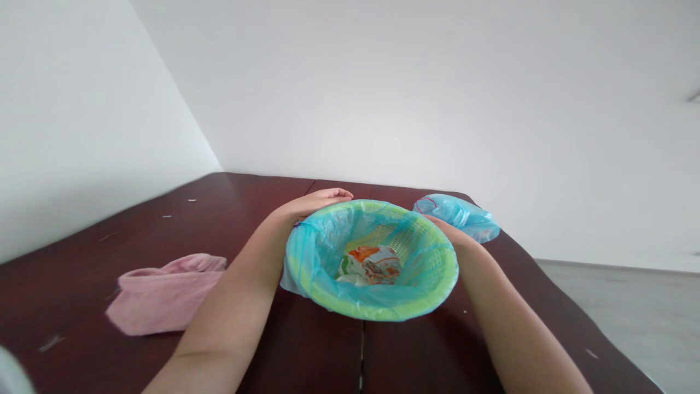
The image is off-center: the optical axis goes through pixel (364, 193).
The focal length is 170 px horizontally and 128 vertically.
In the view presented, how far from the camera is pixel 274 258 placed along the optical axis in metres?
0.305

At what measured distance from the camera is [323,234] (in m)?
0.306

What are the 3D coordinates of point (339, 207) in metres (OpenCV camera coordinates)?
(-0.054, 0.038, 0.360)

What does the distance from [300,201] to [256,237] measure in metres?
0.110

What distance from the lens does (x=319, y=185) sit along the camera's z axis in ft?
2.813

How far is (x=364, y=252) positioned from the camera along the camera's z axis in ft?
1.102

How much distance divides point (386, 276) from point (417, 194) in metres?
0.605

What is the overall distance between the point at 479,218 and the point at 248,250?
53.4cm

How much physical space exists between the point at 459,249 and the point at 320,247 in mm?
267

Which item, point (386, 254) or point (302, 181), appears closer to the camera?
point (386, 254)

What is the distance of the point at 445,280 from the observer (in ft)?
0.749

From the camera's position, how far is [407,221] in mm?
362

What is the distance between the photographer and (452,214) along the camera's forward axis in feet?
1.462

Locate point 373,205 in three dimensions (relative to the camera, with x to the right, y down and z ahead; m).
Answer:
(0.020, 0.034, 0.377)

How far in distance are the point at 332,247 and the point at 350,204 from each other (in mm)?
120

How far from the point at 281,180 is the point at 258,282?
27.63 inches

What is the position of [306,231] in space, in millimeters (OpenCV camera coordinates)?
(-95, 81, 277)

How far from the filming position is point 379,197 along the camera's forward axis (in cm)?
78.6

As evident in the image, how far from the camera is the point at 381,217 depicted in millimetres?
382
